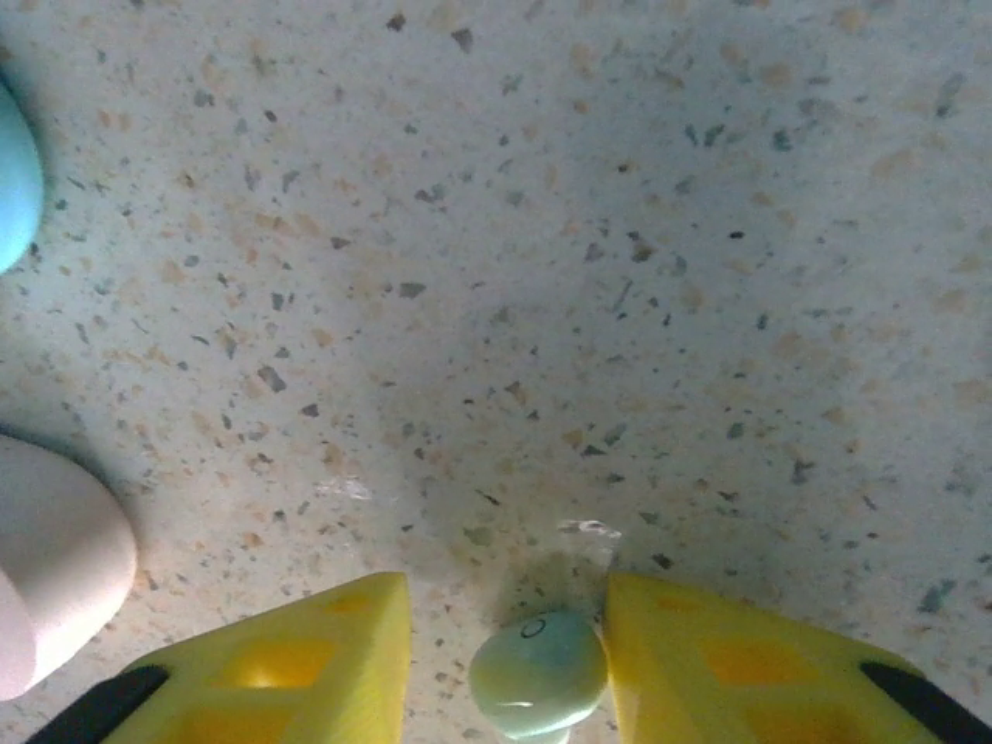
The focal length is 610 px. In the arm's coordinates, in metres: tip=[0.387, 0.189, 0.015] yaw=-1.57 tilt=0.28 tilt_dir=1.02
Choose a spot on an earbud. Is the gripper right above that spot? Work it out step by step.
Earbud: at (537, 673)
Going straight down, the gripper lands at: (511, 590)
Error right in the picture ≈ 0.006 m
Error up in the picture ≈ -0.006 m
Picture right, in the arm's axes = (cos(yaw), sin(yaw)) = (cos(-1.57), sin(-1.57)) = (0.001, -1.000)
Picture up, in the arm's axes = (-sin(yaw), cos(yaw)) = (1.000, 0.001)
Move = error right × picture right + error up × picture up = 0.006 × (0.001, -1.000) + (-0.006) × (1.000, 0.001) = (-0.006, -0.006) m
Target = tip + move = (0.387, 0.189) + (-0.006, -0.006) = (0.381, 0.183) m
Length of the move = √((-0.006)² + (-0.006)²) = 0.008 m
Lined up (within 0.02 m)? 0.008 < 0.02, so yes
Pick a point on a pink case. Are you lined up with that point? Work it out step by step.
Pink case: at (55, 558)
Going straight down, the gripper lands at: (511, 590)
Error right in the picture ≈ -0.071 m
Error up in the picture ≈ 0.005 m
Picture right, in the arm's axes = (cos(yaw), sin(yaw)) = (cos(-1.57), sin(-1.57)) = (0.001, -1.000)
Picture up, in the arm's axes = (-sin(yaw), cos(yaw)) = (1.000, 0.001)
Move = error right × picture right + error up × picture up = -0.071 × (0.001, -1.000) + 0.005 × (1.000, 0.001) = (0.005, 0.071) m
Target = tip + move = (0.387, 0.189) + (0.005, 0.071) = (0.392, 0.260) m
Length of the move = √(0.005² + 0.071²) = 0.071 m
Lined up (within 0.02 m)? 0.071 ≥ 0.02, so no
